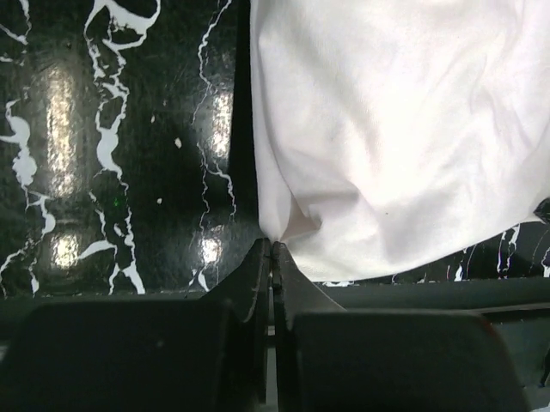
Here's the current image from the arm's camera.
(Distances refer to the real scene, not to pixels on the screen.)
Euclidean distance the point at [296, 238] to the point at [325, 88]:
72mm
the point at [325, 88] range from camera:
157mm
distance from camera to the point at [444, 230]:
195mm
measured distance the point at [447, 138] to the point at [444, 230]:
53mm
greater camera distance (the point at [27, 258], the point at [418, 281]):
The point at [418, 281]
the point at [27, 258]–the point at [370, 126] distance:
176mm
